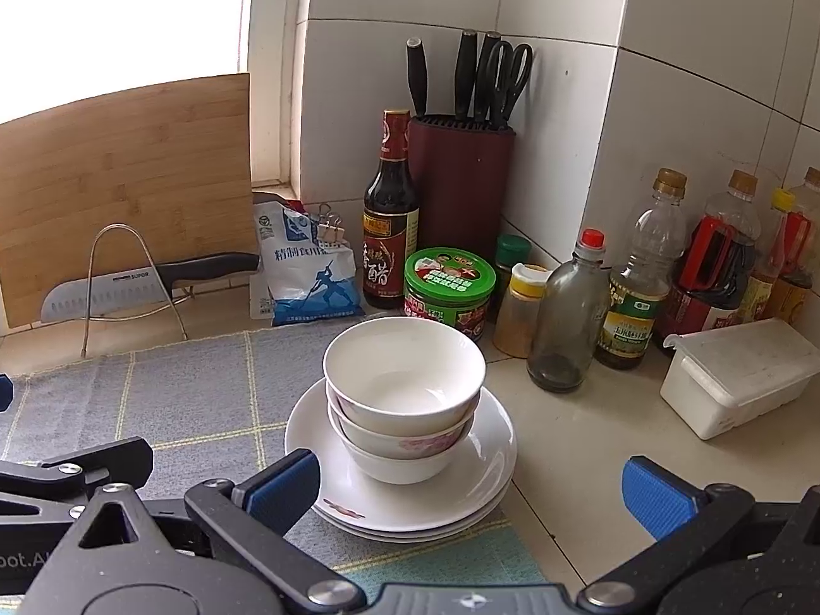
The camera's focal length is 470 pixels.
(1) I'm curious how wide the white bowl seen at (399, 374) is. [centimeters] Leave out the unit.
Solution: 11
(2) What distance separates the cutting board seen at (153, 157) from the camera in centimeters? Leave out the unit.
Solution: 42
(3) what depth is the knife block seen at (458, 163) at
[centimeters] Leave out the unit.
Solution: 52
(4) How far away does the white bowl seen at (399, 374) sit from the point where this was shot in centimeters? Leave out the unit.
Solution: 36
